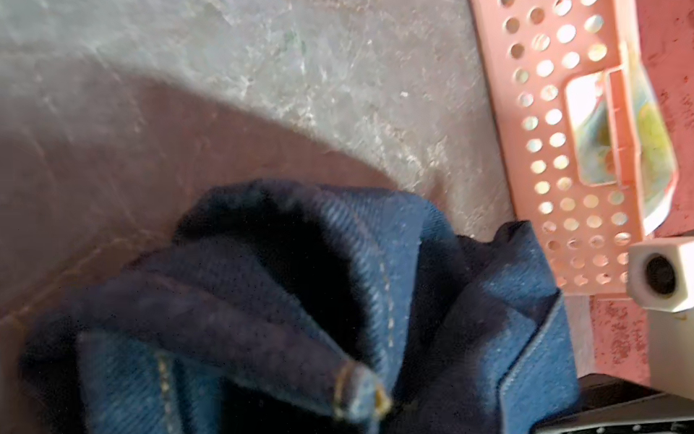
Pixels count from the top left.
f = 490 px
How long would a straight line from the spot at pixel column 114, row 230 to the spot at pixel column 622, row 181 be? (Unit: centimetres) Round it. 33 centimeters
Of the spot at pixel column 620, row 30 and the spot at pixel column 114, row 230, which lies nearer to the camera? The spot at pixel column 114, row 230
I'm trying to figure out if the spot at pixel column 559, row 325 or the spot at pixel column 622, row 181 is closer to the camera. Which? The spot at pixel column 559, row 325
